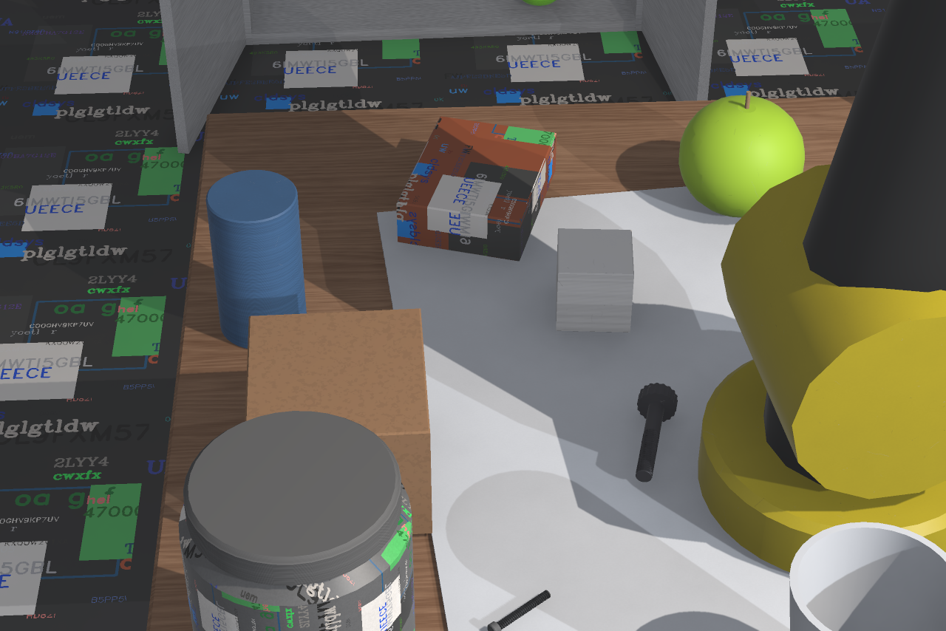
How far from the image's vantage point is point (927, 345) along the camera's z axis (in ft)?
2.393

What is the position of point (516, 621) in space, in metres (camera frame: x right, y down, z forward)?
(0.019, 0.133, 0.791)

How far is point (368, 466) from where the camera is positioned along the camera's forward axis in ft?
2.241

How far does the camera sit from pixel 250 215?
88.6 cm

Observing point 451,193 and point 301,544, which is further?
point 451,193

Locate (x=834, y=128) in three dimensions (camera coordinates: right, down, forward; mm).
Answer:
(218, -113, 1094)

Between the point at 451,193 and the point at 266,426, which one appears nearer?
the point at 266,426

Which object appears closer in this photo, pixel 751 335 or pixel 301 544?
pixel 301 544

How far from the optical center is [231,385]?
91.4cm

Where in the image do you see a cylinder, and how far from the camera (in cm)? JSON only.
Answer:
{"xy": [255, 249], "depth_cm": 89.3}

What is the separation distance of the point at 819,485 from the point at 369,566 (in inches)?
9.36

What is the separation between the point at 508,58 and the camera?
2.481 meters

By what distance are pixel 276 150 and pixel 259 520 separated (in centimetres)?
45.1

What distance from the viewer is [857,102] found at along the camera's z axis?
2.382 feet

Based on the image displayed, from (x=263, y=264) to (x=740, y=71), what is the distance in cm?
165.1

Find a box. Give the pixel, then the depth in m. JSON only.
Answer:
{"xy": [477, 188], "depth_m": 0.994}

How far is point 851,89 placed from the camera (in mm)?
2418

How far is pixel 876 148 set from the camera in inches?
28.07

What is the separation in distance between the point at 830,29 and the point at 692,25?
1.150ft
